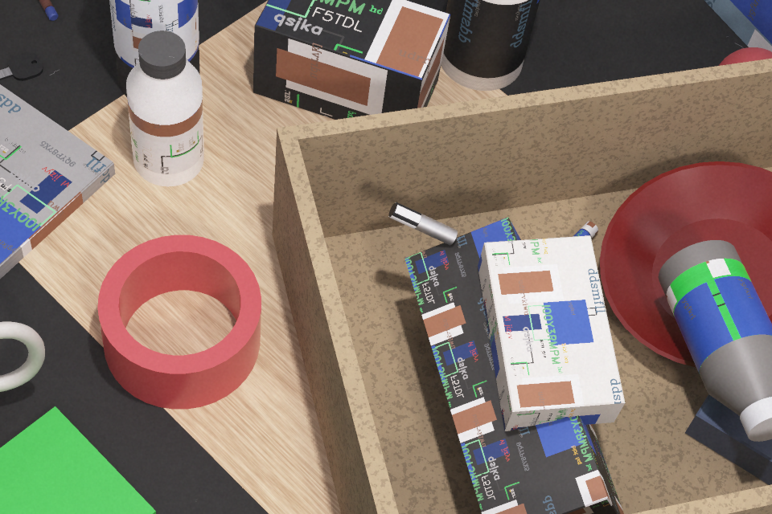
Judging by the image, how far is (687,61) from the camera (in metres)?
1.103

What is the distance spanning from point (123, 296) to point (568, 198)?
32.6 cm

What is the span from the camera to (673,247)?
0.973m

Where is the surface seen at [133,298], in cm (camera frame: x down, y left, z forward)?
(2.7, 16.4, 92.3)

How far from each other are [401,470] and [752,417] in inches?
8.53

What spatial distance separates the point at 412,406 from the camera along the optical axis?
3.000ft

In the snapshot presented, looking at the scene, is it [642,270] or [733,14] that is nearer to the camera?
[642,270]

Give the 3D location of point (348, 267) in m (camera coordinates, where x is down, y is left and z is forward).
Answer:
(0.007, 0.026, 0.968)

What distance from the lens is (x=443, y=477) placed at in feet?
2.919

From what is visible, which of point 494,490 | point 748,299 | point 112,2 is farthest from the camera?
point 112,2

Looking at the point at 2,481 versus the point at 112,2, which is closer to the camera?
the point at 2,481

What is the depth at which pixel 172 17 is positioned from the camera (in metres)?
0.954

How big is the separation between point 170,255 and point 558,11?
1.294ft

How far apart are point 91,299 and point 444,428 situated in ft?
0.815

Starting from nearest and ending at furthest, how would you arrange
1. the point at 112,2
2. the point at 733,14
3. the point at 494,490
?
the point at 494,490 → the point at 112,2 → the point at 733,14

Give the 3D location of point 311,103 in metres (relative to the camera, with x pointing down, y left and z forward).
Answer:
(-0.112, 0.054, 1.032)

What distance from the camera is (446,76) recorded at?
1072 mm

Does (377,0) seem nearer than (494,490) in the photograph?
No

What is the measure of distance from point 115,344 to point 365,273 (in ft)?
0.608

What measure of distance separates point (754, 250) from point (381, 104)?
0.278 m

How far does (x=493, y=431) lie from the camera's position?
826 millimetres

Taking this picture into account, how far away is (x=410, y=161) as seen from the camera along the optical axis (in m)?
0.927

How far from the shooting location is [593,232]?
0.992m
